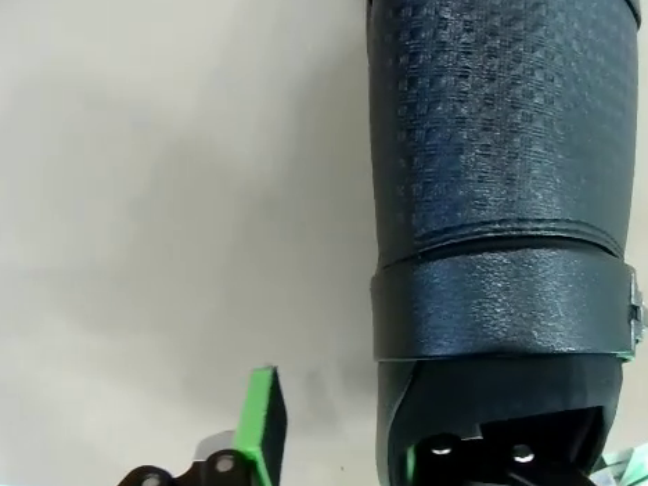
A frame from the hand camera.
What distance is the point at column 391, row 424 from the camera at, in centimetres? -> Estimated at 10.9 cm.
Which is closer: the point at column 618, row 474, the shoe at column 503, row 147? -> That would be the shoe at column 503, row 147.
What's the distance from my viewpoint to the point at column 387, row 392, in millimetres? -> About 116 mm from the camera.
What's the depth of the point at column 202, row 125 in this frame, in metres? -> Somewhere near 0.167 m.
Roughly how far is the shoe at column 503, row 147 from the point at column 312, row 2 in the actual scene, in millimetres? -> Close to 82 mm.
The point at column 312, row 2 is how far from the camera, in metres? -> Approximately 0.147 m.
